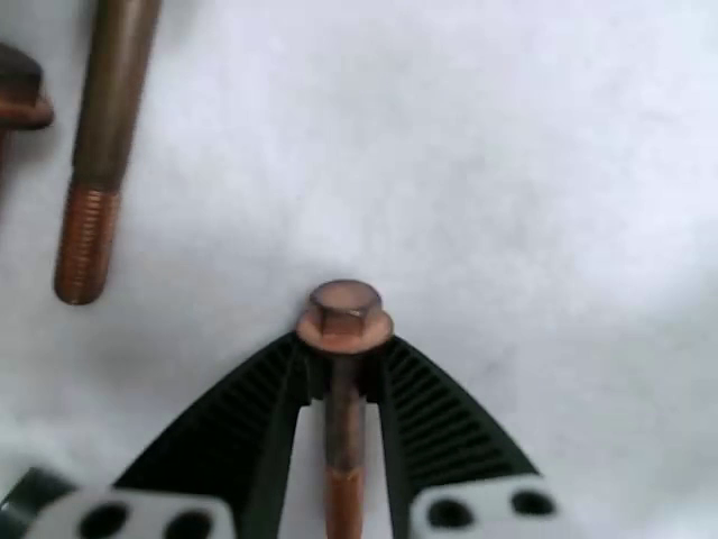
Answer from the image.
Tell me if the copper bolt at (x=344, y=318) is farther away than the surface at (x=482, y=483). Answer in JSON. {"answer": true}
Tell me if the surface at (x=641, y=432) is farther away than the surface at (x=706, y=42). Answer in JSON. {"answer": true}
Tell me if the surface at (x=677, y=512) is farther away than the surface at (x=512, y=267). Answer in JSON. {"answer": true}
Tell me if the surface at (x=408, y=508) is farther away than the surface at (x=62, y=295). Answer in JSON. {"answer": false}
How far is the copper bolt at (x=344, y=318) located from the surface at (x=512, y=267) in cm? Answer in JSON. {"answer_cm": 3.9}
